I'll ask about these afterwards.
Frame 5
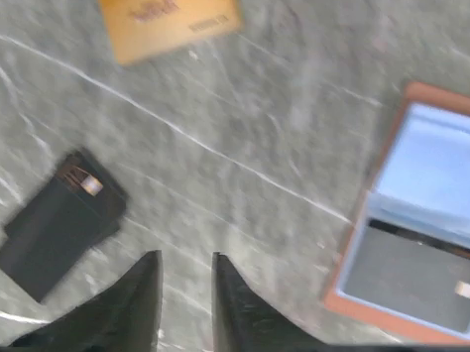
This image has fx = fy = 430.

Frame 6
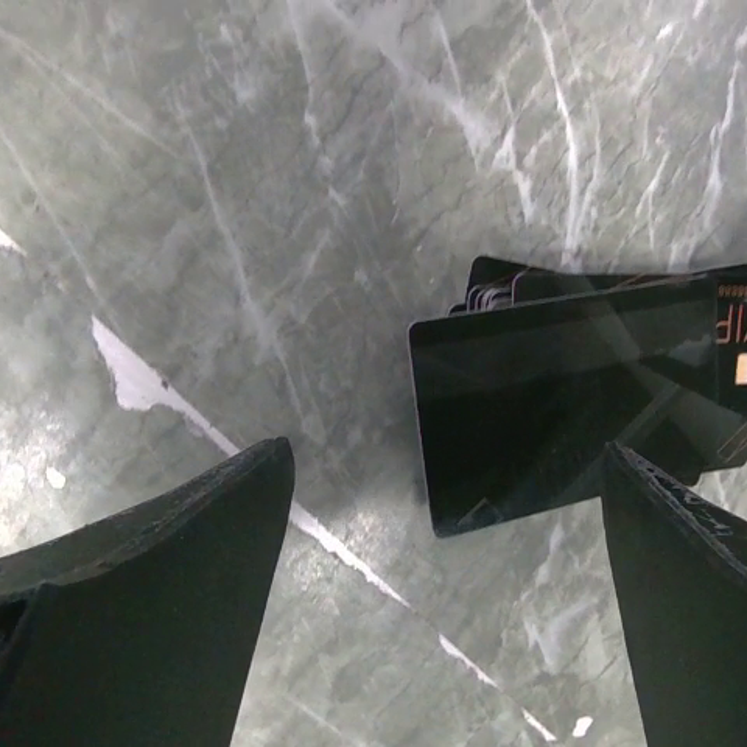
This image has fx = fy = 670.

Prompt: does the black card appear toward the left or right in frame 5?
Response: left

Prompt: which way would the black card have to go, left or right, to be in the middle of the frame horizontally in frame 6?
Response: left

